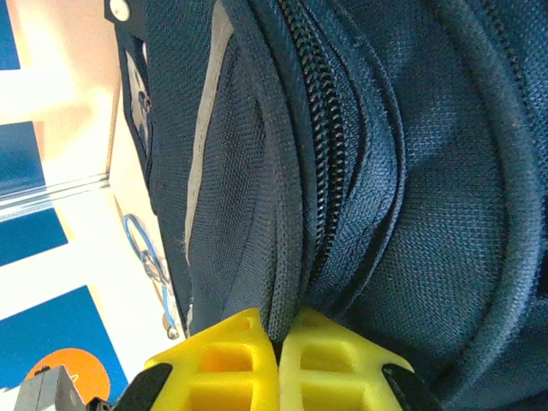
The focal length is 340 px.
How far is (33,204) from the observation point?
2.541 feet

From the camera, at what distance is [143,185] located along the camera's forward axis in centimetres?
63.8

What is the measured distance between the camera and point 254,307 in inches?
3.36

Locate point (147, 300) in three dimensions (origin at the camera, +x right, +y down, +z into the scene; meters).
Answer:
(-0.305, 0.233, 0.819)

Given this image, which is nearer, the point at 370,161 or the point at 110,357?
the point at 370,161

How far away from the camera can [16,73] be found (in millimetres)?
486

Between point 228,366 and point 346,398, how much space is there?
27 mm

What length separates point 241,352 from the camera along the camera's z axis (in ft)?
0.235

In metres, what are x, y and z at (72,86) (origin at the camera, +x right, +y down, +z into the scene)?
(-0.333, -0.199, 0.554)

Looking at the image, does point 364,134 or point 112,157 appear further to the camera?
point 112,157

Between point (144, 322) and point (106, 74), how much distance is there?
551 millimetres

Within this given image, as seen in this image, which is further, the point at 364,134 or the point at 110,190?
the point at 110,190

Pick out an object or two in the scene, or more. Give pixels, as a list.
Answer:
- black zipper teeth (324, 138)

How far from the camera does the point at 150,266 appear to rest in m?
0.770

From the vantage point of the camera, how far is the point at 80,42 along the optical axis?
0.489 m

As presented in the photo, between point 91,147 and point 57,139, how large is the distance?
3.11 inches

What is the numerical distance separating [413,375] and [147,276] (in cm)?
86.6

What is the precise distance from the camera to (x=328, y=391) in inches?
2.33
